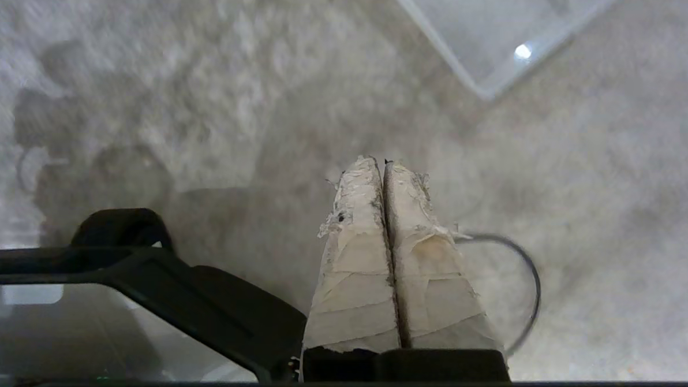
- Point (x=119, y=82) and point (x=239, y=49): distance? I need it in meters. Round it.
- 0.18 m.
- How much distance lies between point (x=37, y=108) and point (x=418, y=163), point to point? I need it in meters. Round it.
- 0.54 m.
- Point (x=466, y=130) — depth? I need it in meters. Round it.
- 0.50 m.
- Depth reading at point (x=418, y=163)? I need it in meters. Round it.
- 0.51 m.
